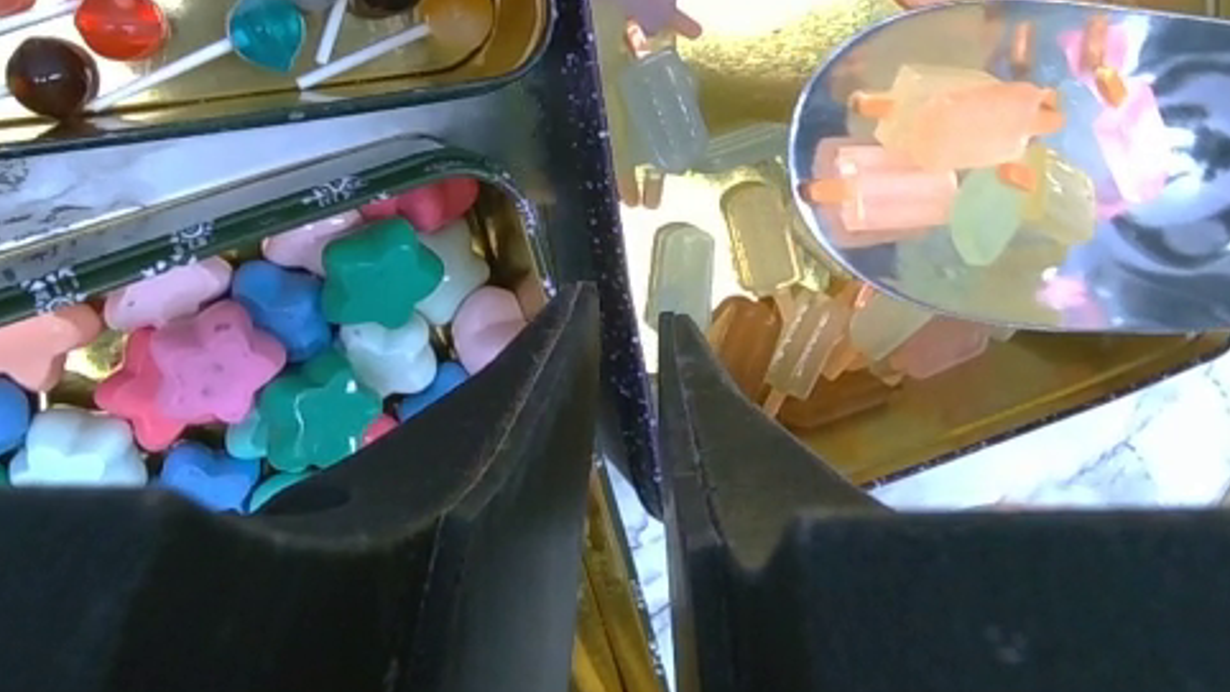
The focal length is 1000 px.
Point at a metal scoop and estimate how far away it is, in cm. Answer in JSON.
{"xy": [1032, 162], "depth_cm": 18.3}
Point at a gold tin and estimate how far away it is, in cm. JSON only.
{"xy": [777, 8], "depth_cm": 24.7}
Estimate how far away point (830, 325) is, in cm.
26.1
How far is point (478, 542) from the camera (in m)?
0.077
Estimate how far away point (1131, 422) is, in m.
0.329
